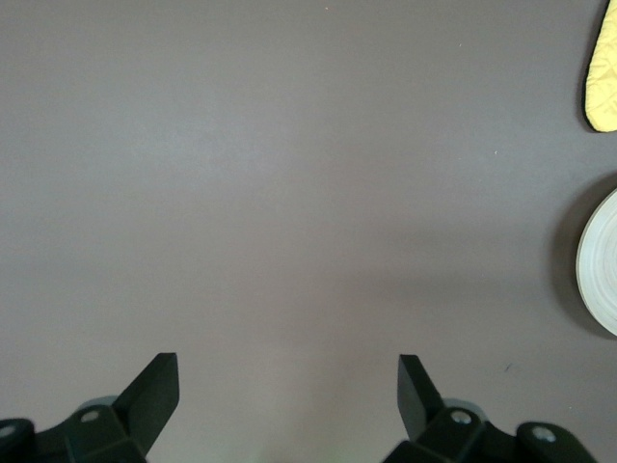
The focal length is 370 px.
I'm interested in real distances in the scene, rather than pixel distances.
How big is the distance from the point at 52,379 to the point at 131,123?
0.494 m

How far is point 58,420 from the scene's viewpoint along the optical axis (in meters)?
0.699

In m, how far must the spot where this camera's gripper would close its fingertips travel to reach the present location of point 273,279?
0.490

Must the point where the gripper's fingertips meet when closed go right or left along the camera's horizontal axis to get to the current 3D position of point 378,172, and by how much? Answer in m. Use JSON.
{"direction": "right", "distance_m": 0.121}

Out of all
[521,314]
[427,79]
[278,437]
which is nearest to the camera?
[427,79]

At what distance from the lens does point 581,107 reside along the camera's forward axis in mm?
600

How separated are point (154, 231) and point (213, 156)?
166mm

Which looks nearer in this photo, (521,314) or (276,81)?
(276,81)

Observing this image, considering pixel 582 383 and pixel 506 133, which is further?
pixel 582 383

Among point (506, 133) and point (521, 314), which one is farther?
point (521, 314)

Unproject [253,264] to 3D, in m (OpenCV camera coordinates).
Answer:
(-0.101, 0.050, 0.648)

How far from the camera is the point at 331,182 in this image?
624mm

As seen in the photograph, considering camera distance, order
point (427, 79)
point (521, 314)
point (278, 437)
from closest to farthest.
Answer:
point (427, 79)
point (521, 314)
point (278, 437)

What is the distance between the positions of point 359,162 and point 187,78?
1.024 feet

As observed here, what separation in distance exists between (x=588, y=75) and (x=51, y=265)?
951mm

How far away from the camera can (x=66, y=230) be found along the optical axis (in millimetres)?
647

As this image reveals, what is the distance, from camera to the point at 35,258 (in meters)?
0.655

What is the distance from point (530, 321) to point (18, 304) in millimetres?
915

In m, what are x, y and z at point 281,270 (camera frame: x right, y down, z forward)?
(-0.053, 0.060, 0.648)

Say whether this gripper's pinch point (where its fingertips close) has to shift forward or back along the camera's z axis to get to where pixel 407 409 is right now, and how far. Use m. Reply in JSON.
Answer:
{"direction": "back", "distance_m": 0.031}

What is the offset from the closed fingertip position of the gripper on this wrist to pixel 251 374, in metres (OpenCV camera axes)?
(-0.100, 0.190, 0.513)

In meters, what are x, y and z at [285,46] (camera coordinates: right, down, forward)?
(-0.041, -0.303, 0.596)

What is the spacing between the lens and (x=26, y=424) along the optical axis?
0.101 m

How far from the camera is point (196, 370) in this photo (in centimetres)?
67.9

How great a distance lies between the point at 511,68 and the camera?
1.947 feet

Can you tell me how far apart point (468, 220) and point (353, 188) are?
0.662ft

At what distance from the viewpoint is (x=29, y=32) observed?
602 millimetres
